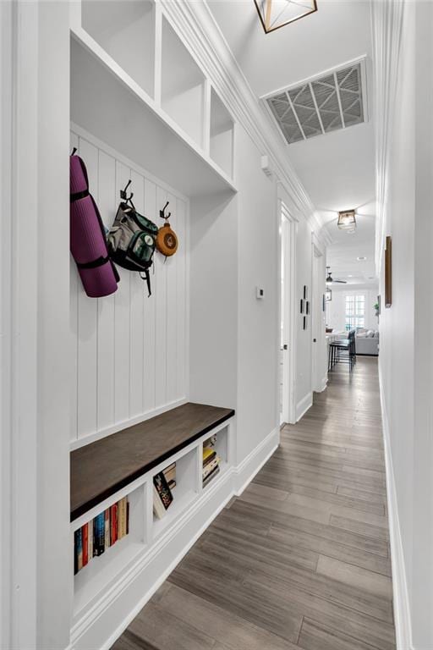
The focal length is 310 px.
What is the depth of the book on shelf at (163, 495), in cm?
161.0
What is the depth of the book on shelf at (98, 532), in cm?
126.1
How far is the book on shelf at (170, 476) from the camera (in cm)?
176.0
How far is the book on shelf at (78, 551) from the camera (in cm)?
116.1
